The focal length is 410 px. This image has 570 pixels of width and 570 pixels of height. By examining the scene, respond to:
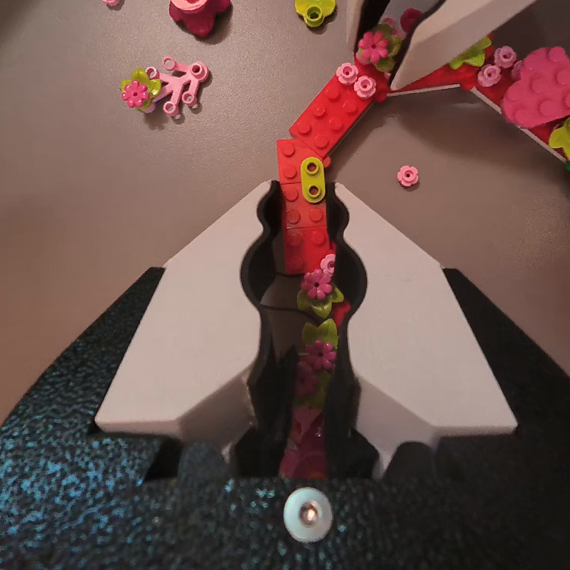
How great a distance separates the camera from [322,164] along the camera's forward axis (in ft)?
0.449

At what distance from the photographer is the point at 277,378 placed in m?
0.154

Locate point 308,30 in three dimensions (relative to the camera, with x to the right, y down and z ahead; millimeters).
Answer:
(9, -99, 147)

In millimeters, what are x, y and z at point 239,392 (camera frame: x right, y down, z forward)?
(-7, 17, 72)

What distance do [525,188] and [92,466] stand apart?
15.1cm

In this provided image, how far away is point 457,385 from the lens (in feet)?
0.233

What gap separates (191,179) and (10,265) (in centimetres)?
8.0

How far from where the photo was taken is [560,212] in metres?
0.141

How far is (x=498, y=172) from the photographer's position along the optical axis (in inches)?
5.60

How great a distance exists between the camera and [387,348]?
0.254 ft

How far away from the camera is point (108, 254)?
0.534 feet

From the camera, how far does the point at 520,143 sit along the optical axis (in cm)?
14.1

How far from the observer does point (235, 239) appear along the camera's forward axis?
4.11 inches

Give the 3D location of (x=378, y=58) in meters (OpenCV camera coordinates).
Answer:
(0.032, -0.077, 0.129)
